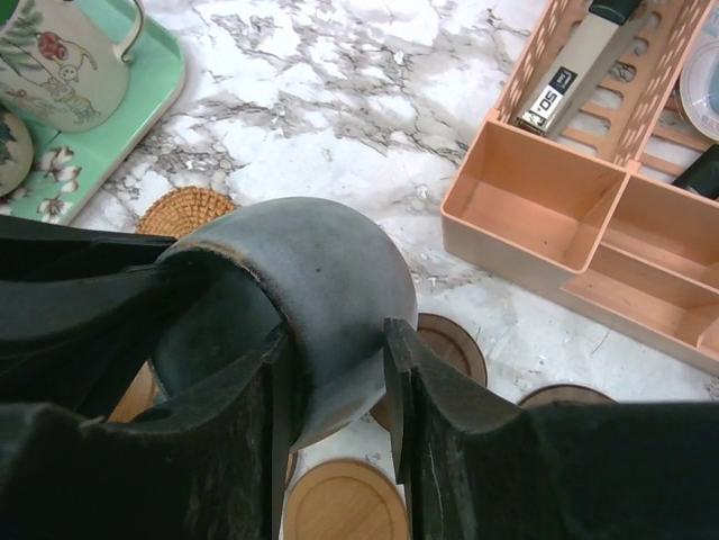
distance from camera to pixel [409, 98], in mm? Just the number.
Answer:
364
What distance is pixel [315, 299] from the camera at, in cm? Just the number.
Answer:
13.2
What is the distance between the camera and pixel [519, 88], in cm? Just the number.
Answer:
28.9
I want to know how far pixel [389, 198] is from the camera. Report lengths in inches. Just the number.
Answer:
13.8
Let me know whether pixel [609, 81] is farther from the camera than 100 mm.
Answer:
Yep.
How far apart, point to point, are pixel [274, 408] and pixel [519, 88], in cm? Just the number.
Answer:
27.6
